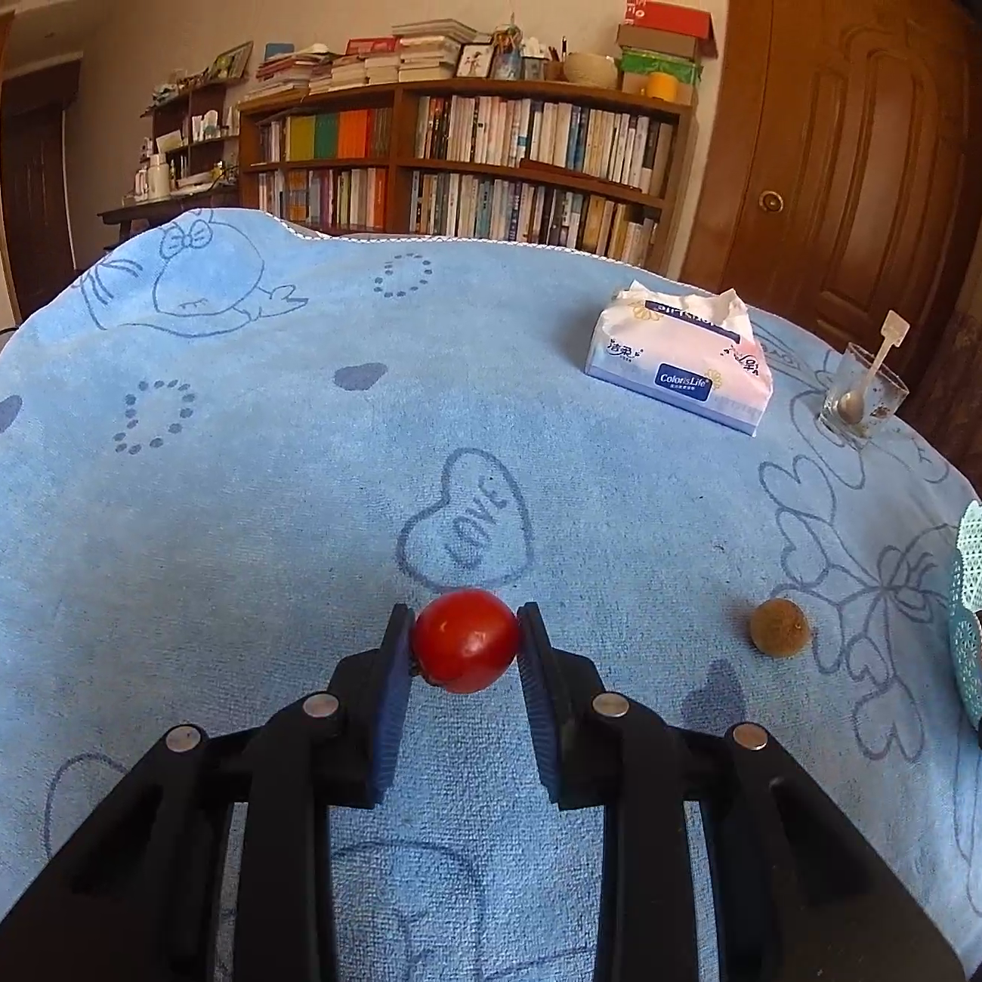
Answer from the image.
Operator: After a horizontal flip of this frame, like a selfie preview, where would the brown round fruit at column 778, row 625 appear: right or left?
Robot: Left
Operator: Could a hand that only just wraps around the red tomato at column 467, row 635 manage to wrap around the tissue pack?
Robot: No
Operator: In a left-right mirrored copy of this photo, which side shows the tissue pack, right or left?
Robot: Left
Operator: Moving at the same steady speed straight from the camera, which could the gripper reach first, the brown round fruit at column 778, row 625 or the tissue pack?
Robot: The brown round fruit
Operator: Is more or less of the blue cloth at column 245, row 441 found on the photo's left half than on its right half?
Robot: More
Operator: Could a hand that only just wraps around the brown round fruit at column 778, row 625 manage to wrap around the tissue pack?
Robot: No
